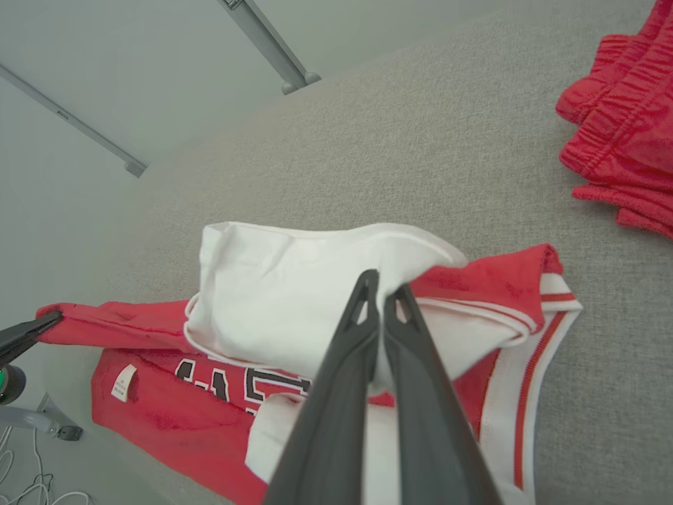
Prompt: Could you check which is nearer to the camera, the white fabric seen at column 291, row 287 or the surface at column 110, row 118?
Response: white fabric seen at column 291, row 287

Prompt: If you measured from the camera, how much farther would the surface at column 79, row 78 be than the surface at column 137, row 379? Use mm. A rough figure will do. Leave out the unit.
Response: 770

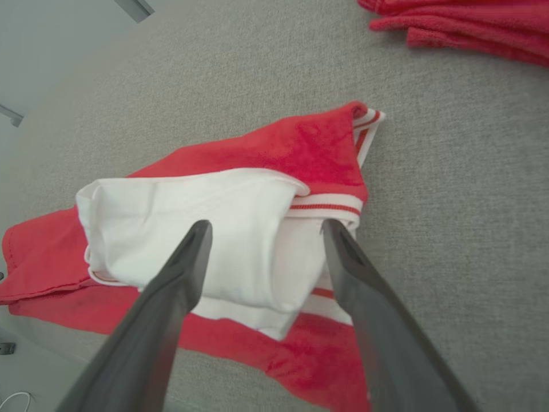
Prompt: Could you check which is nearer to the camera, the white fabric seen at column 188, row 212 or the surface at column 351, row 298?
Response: surface at column 351, row 298

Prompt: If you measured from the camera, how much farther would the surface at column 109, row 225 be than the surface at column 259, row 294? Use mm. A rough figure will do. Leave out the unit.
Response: 26

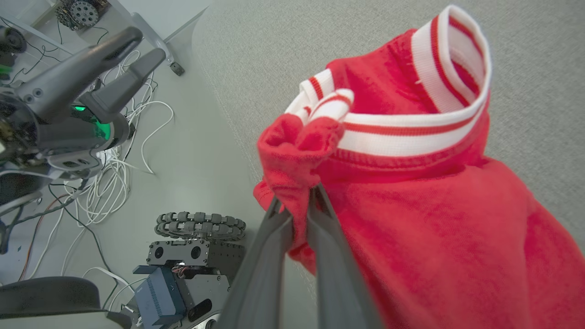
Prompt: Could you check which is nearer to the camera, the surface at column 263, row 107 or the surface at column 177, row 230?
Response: surface at column 263, row 107

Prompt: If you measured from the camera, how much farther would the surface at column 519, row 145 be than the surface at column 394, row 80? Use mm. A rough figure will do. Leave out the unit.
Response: 22

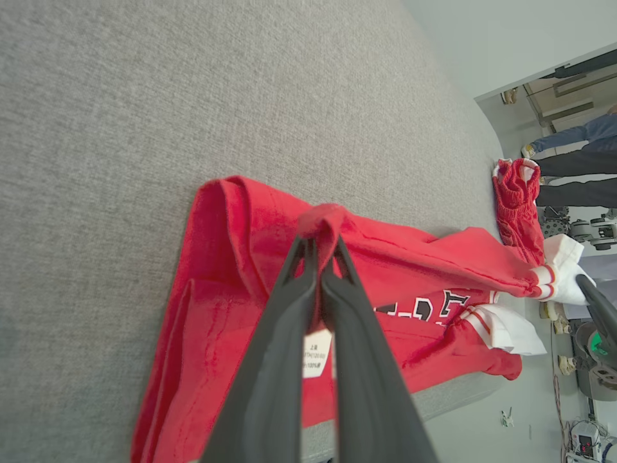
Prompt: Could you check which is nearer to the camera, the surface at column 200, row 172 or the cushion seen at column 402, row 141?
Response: surface at column 200, row 172

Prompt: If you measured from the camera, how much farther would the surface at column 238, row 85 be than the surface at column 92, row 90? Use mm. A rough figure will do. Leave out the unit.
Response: 42

